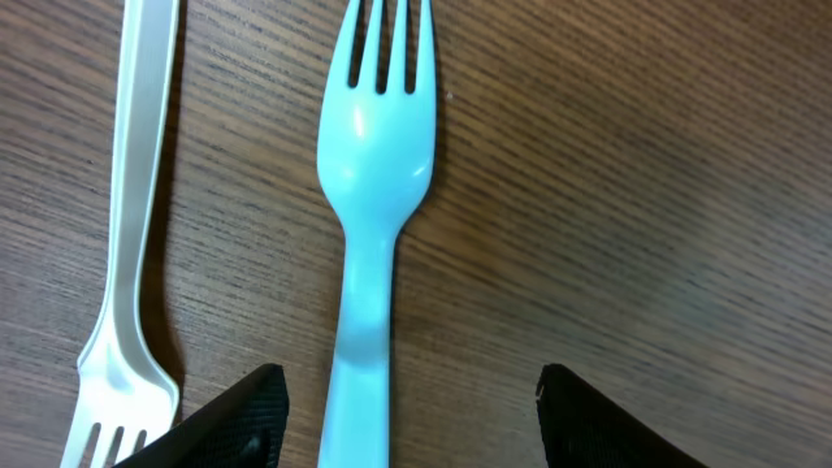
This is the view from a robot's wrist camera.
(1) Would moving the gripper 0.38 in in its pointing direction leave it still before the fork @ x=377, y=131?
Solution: yes
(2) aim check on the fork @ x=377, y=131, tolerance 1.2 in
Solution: no
